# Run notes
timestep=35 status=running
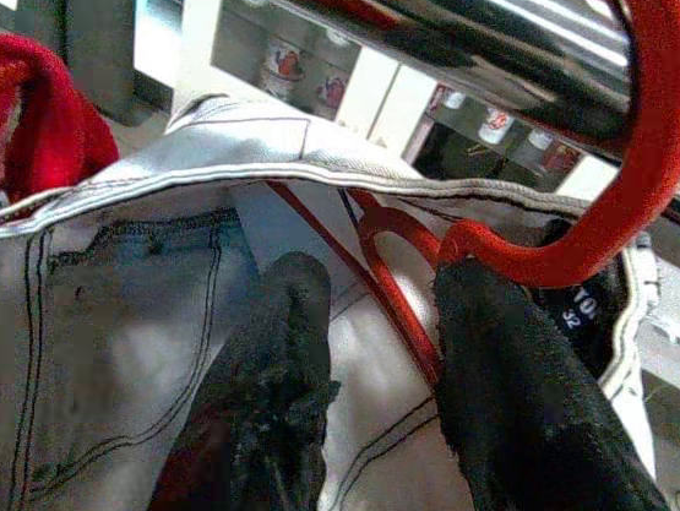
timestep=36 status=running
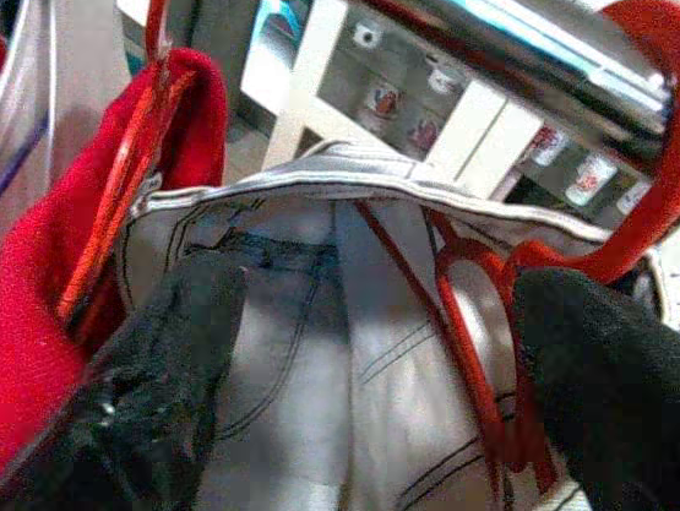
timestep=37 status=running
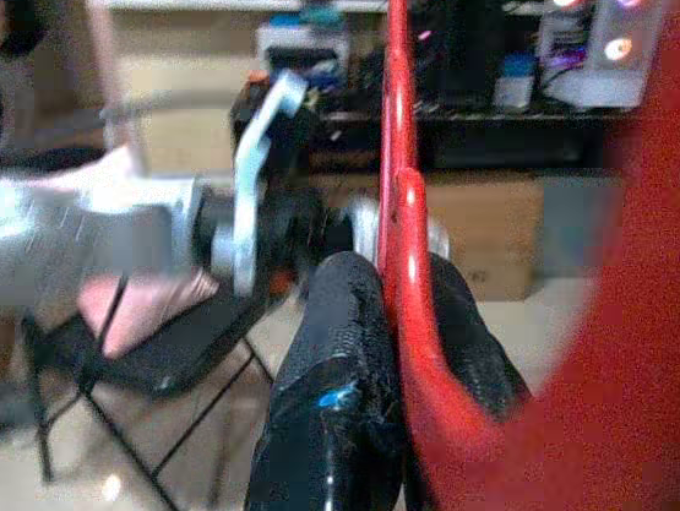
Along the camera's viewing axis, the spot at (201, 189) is 310 millimetres out.
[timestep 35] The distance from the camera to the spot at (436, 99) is 773 millimetres.
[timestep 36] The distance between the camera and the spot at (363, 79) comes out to 897 millimetres.
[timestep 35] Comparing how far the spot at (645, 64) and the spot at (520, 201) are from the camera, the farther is the spot at (520, 201).
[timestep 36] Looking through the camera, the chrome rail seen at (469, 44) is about 100 millimetres away.
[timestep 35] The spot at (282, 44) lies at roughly 859 millimetres from the camera.
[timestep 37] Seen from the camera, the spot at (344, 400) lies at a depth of 60 millimetres.
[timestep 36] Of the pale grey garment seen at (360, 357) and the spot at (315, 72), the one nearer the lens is the pale grey garment seen at (360, 357).
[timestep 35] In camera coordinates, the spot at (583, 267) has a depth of 70 millimetres.
